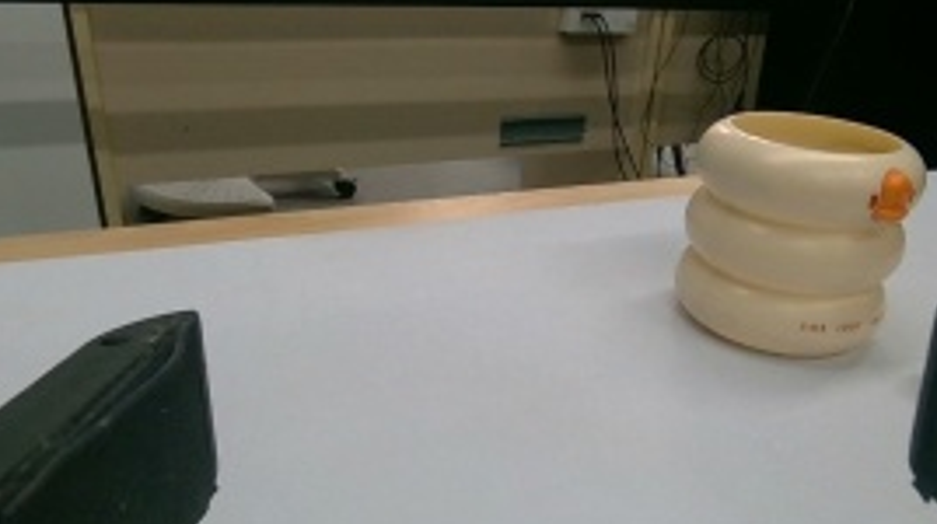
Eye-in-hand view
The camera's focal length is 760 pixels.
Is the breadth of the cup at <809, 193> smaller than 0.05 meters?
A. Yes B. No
B
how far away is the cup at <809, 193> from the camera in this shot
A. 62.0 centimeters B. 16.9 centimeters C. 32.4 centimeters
C
